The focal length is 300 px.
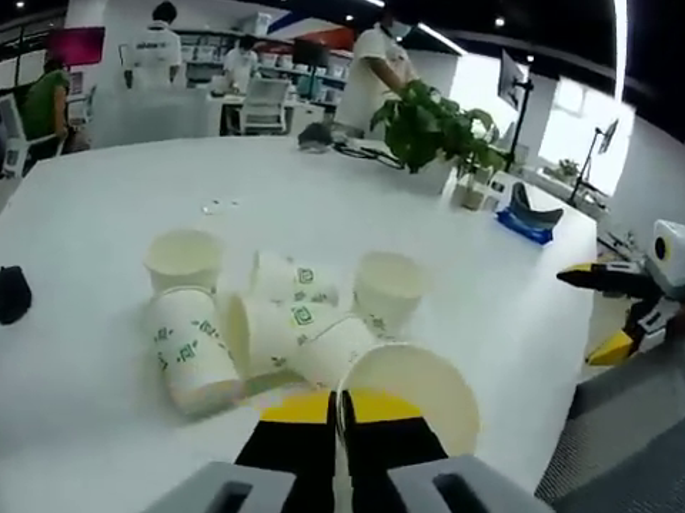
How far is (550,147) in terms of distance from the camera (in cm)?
414.9

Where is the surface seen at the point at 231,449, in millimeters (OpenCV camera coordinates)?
(-81, 145, 181)

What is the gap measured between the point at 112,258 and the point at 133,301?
0.337ft

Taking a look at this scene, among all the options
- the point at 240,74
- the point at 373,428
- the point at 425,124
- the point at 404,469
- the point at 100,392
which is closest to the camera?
the point at 404,469

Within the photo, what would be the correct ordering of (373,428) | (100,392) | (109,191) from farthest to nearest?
1. (109,191)
2. (100,392)
3. (373,428)

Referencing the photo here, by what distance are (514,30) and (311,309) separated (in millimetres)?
5606

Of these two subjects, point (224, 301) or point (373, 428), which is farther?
point (224, 301)

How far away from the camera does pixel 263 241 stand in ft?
1.43

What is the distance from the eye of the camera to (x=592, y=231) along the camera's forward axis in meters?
1.06

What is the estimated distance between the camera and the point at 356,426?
3.09 inches

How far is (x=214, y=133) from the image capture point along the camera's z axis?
2.45m

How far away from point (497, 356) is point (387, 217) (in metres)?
0.37

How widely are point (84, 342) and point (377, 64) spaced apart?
163.8cm

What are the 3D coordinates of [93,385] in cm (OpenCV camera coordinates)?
(-21.6, 11.6, 17.9)

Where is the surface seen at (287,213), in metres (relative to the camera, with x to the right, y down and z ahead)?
(-0.099, -0.078, 0.537)

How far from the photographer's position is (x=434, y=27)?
4131mm

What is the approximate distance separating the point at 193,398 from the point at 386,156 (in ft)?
3.62

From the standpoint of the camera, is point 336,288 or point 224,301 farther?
point 336,288

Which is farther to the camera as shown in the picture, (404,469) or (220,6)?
(220,6)

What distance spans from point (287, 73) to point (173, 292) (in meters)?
5.59

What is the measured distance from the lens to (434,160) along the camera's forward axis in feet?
2.60

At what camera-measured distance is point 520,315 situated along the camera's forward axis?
0.40m

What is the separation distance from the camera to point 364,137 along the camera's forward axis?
1518mm
